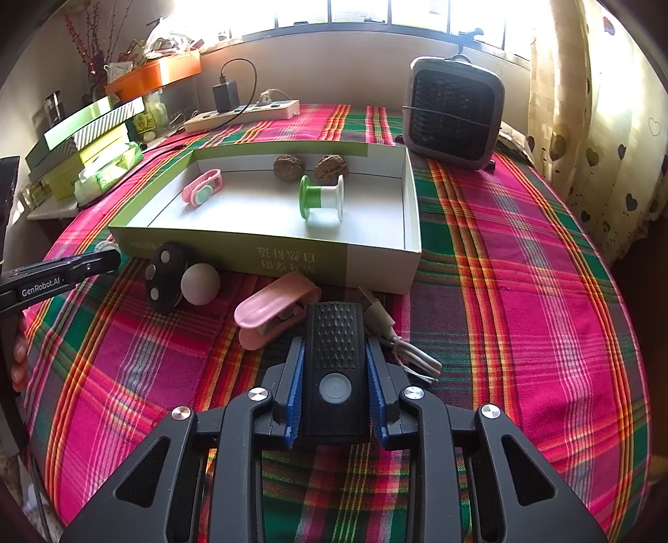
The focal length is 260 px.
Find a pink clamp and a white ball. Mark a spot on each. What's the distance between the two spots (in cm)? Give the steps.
Pink clamp: pixel (274, 308), depth ≈ 11.8 cm
White ball: pixel (200, 281), depth ≈ 13.4 cm
Gap across the image ≈ 5.0 cm
Depth gap = 13.4 − 11.8 = 1.6 cm
Total distance = √(gap across the image² + depth gap²) = √(5.0² + 1.6²) = 5.2 cm
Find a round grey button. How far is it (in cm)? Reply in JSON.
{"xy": [335, 385], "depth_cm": 9.5}
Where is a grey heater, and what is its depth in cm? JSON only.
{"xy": [453, 108], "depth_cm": 21.0}
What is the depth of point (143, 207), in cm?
18.8
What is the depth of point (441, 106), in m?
0.215
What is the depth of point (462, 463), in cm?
8.5
